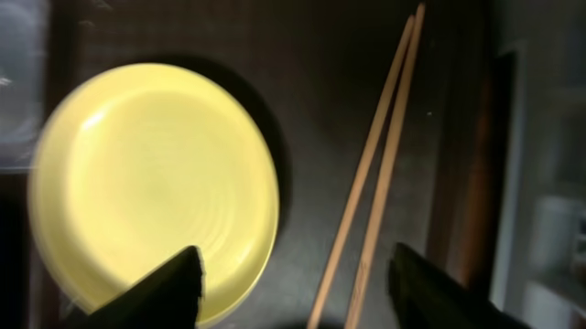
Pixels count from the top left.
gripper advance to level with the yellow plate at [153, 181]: 12.2 centimetres
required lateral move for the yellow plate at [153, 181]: left
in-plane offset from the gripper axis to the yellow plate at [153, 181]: left by 10.2 centimetres, down by 3.3 centimetres
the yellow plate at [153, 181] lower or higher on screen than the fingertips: higher
